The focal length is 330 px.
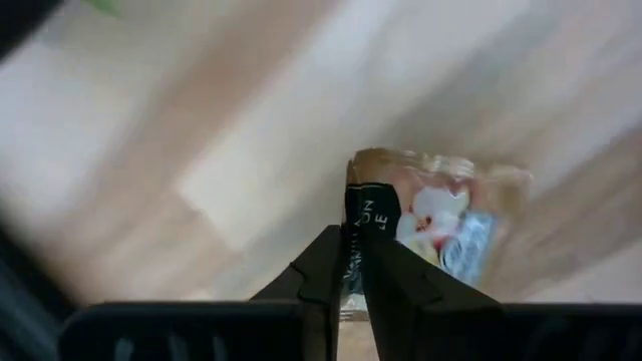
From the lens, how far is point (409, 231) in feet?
0.352

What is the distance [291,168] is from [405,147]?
0.047m

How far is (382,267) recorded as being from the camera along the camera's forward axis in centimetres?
7.6

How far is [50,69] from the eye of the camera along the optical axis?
15.2 cm

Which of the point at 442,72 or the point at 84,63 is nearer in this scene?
the point at 442,72

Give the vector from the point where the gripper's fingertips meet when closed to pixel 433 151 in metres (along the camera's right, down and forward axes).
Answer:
(0.031, -0.031, 0.010)

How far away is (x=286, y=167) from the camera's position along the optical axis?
0.446 ft

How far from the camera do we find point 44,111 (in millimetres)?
160

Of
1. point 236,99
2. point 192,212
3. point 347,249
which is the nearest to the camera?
point 347,249

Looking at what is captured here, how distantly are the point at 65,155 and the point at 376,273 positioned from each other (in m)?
0.171

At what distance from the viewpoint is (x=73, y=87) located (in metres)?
0.151

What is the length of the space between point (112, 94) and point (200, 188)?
2.29 inches

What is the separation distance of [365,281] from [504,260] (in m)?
0.065

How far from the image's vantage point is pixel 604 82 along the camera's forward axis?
10.1 cm

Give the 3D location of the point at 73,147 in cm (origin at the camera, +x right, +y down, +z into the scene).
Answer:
(-12.5, -1.8, 16.2)

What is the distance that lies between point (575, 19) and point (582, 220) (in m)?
0.067

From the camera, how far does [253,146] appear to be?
0.450 ft

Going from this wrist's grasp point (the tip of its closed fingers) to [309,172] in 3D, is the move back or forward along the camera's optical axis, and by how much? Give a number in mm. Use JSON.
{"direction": "forward", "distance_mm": 25}

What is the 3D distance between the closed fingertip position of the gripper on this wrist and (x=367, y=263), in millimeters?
21

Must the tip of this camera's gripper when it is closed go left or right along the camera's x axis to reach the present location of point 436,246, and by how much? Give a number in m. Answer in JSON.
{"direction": "right", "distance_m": 0.028}

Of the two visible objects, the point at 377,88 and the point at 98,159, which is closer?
the point at 377,88

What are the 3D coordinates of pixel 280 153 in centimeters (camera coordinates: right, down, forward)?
(-1.8, -1.2, 13.5)

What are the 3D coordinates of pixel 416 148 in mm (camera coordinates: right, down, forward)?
(35, -13, 121)

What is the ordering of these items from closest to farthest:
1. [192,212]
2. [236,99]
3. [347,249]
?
[347,249] → [236,99] → [192,212]

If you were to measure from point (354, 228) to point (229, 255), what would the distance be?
8.1cm

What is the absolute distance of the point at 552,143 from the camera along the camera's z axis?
4.31 inches

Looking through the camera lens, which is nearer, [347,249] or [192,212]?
[347,249]
